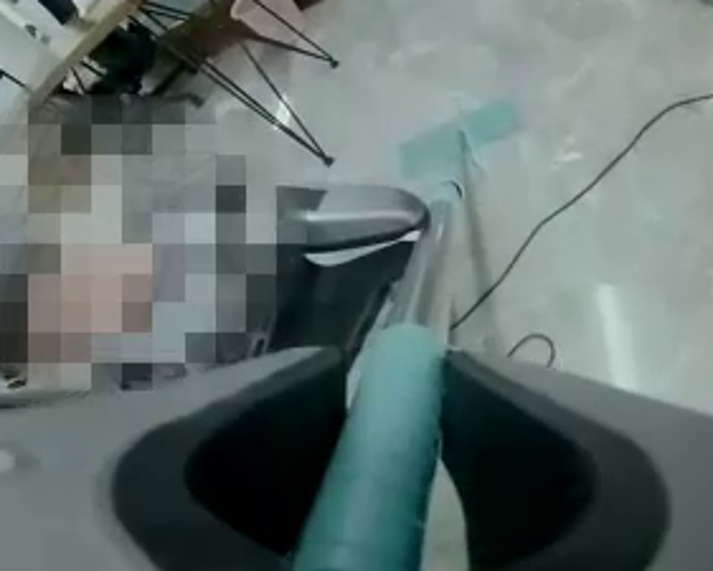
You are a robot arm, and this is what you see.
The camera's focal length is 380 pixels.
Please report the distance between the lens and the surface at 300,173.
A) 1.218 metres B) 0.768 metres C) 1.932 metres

A

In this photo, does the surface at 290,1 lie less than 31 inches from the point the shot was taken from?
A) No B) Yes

A

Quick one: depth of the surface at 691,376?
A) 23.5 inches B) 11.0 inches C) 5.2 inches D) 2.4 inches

A

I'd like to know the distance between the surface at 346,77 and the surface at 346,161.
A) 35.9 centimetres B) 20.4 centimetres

A

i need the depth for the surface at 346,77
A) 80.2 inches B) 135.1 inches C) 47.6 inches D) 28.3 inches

C

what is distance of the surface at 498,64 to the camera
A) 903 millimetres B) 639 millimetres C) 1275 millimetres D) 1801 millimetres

A

